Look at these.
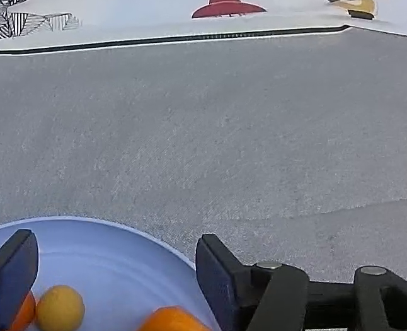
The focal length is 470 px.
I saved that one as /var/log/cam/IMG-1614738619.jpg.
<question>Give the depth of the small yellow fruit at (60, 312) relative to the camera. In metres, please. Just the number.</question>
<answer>0.234</answer>
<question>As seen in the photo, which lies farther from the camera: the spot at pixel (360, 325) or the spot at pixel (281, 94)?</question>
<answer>spot at pixel (281, 94)</answer>
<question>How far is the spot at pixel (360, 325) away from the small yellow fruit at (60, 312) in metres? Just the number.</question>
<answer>0.193</answer>
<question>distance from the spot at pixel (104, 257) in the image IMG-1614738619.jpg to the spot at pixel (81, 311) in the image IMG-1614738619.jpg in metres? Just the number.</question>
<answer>0.040</answer>
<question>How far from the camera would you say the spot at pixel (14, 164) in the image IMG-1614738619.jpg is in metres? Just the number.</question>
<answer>0.329</answer>
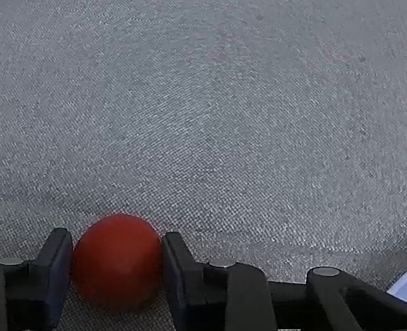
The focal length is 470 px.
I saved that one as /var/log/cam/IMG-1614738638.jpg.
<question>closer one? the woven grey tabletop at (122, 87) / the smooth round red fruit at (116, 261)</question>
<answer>smooth round red fruit</answer>
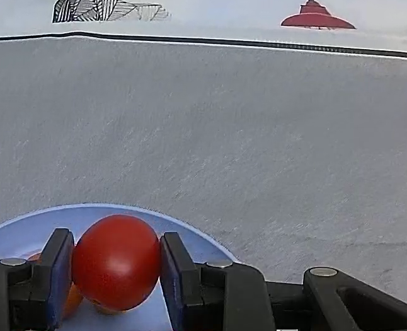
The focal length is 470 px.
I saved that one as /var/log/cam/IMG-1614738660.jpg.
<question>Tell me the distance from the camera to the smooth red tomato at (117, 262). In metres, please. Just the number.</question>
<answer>0.133</answer>
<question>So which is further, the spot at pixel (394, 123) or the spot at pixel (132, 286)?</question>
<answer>spot at pixel (394, 123)</answer>
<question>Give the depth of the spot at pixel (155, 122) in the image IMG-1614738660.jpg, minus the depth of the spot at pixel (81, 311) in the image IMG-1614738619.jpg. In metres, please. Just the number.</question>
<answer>0.124</answer>
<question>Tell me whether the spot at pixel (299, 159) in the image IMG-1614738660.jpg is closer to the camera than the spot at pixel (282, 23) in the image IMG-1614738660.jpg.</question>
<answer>yes</answer>
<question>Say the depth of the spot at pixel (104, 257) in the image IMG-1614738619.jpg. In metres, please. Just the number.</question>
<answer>0.270</answer>
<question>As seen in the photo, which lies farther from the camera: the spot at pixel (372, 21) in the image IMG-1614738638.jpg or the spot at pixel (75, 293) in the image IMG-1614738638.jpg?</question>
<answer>spot at pixel (372, 21) in the image IMG-1614738638.jpg</answer>
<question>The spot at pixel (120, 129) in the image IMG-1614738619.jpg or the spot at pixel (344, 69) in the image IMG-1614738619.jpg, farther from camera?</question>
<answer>spot at pixel (344, 69) in the image IMG-1614738619.jpg</answer>
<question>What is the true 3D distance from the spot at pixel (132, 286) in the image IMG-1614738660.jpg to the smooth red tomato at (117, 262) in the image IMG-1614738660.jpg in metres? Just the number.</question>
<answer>0.009</answer>
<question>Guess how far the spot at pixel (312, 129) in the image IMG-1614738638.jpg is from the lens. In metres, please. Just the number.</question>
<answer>0.206</answer>
